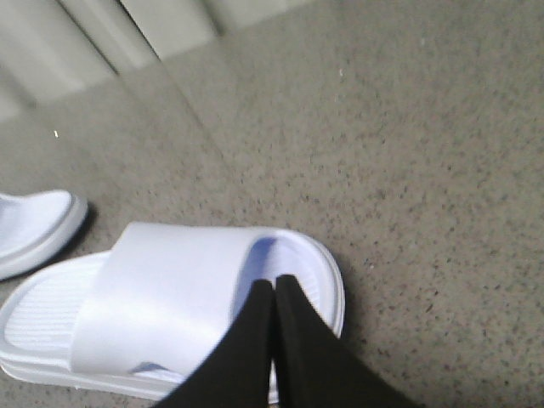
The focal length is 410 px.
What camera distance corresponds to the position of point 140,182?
1.265 ft

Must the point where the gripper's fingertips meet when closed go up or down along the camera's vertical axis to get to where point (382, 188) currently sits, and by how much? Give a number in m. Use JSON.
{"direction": "up", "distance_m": 0.036}

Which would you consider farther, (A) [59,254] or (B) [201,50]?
(B) [201,50]

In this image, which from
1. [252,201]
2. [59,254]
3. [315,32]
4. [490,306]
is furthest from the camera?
[315,32]

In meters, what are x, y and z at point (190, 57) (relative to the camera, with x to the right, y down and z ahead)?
(-0.114, -0.185, 0.562)

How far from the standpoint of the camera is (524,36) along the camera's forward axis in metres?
0.31

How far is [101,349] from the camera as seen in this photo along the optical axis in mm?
203

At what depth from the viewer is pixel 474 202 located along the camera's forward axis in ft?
0.75

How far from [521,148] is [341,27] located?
0.25 m

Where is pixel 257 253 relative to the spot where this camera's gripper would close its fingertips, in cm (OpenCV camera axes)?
(-1.1, 0.1, 11.6)

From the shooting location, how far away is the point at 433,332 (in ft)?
0.63

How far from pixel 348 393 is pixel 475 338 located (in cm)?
14.6

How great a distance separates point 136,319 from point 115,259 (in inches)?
1.57

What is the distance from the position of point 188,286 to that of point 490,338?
139 millimetres

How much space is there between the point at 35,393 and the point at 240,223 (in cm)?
16.8

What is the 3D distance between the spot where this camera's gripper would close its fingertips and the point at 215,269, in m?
0.10

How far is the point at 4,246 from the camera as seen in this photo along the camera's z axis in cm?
33.9

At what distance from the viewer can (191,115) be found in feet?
1.43

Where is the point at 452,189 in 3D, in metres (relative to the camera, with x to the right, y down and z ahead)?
(0.102, -0.003, 0.241)

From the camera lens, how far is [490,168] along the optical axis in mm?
240

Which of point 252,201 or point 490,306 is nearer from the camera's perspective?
point 490,306

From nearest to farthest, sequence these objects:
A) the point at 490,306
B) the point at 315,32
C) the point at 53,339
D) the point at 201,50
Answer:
the point at 490,306, the point at 53,339, the point at 315,32, the point at 201,50

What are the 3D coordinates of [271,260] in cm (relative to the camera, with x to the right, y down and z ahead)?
(-0.2, 3.7, 23.7)

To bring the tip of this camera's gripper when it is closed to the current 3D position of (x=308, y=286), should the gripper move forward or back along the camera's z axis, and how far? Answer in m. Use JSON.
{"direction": "forward", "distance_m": 0.095}

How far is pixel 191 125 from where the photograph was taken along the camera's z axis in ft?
1.38

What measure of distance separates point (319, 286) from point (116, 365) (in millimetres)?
105

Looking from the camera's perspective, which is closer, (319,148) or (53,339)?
(53,339)
